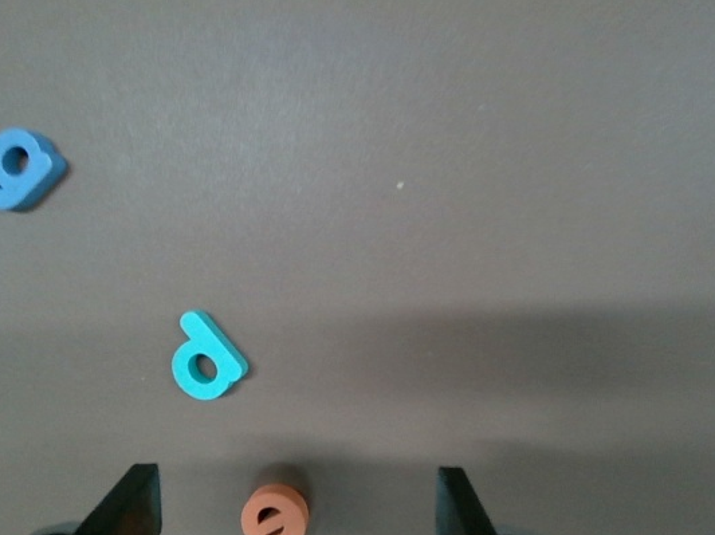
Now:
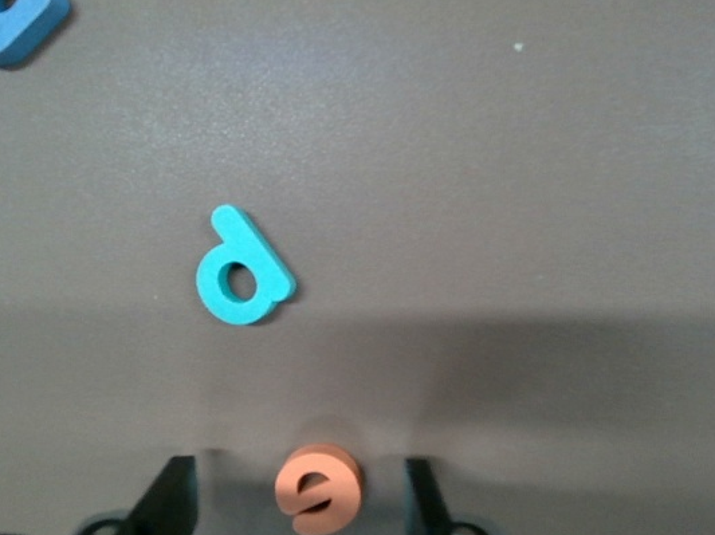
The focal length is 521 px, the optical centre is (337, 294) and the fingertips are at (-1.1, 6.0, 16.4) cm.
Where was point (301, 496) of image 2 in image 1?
[260, 526]
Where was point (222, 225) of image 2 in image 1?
[188, 327]
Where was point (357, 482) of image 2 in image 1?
[302, 512]
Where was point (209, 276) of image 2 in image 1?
[181, 365]
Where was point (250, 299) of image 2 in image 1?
[212, 380]
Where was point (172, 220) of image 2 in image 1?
[151, 322]
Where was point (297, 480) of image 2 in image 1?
[257, 514]
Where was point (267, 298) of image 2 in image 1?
[225, 379]
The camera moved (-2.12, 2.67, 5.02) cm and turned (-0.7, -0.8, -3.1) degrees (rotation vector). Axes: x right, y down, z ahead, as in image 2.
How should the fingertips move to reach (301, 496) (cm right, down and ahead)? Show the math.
Same point in image 1: (260, 526)
Lens distortion: small
Corrected for the turn = (260, 526) rotated by (0.7, 0.8, 3.1) degrees = (256, 514)
Parallax in x = 256 − 301 = -45 px
Pixels from centre = 256 − 337 = -81 px
Depth = (focal length × move right − pixels from centre × move ahead) ÷ parallax = (521 × (-2.12) − (-81) × 5.02) ÷ (-45) = (-1104.52 − (-406.62)) ÷ (-45) = -697.9 ÷ (-45) = 15.5 cm
Right of the camera = (x − centre x) × depth ÷ focal length = (301 − 337) × 15.5 ÷ 521 = -1.1 cm
Down from the camera = (y − centre y) × depth ÷ focal length = (496 − 294) × 15.5 ÷ 521 = 6.0 cm
From the fingertips = (right, down, depth) − fingertips = (-1.1, 6.0, 15.5) − (-1.1, 6.0, 16.4) = (0.0, 0.0, -0.9) cm
Between the fingers? yes
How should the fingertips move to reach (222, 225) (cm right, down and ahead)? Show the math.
Same point in image 1: (188, 327)
Lens distortion: small
Corrected for the turn = (188, 327) rotated by (0.7, 0.8, 3.1) degrees = (195, 313)
Parallax in y = 313 − 225 = 88 px
Pixels from centre = 313 − 294 = 19 px
Depth = (focal length × move down − pixels from centre × move ahead) ÷ parallax = (521 × 2.67 − 19 × 5.02) ÷ 88 = (1391.07 − 95.38) ÷ 88 = 1295.69 ÷ 88 = 14.7 cm
Right of the camera = (x − centre x) × depth ÷ focal length = (222 − 337) × 14.7 ÷ 521 = -3.2 cm
Down from the camera = (y − centre y) × depth ÷ focal length = (225 − 294) × 14.7 ÷ 521 = -1.9 cm
From the fingertips = (right, down, depth) − fingertips = (-3.2, -1.9, 14.7) − (-1.1, 6.0, 16.4) = (-2.1, -7.9, -1.7) cm
Between the fingers? no
